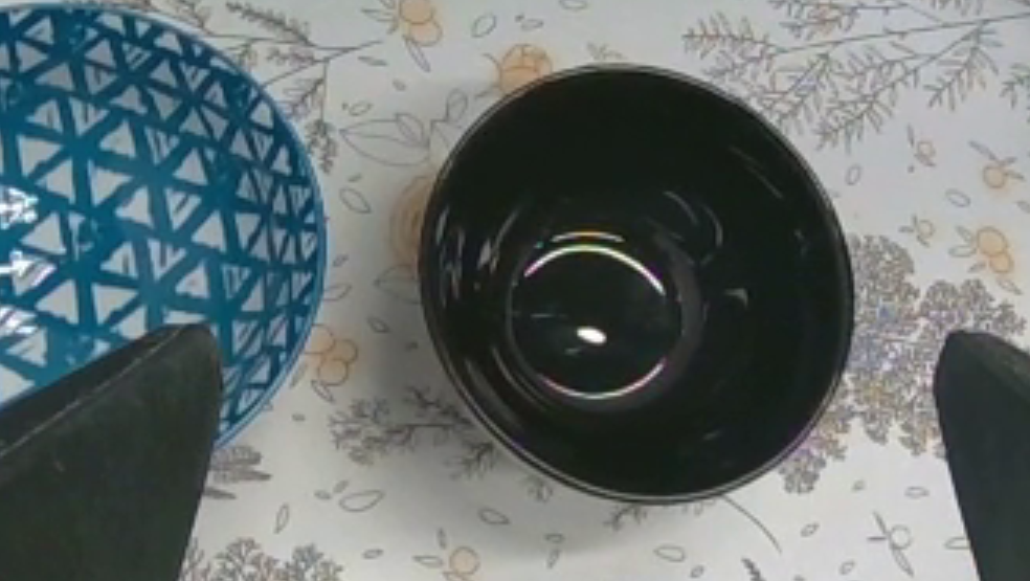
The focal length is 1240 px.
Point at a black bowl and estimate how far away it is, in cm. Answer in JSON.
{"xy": [635, 259], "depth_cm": 35.3}
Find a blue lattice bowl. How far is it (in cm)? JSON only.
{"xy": [42, 183], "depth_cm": 31.5}
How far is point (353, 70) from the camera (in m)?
0.366
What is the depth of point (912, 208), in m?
0.404
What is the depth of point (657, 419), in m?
0.334
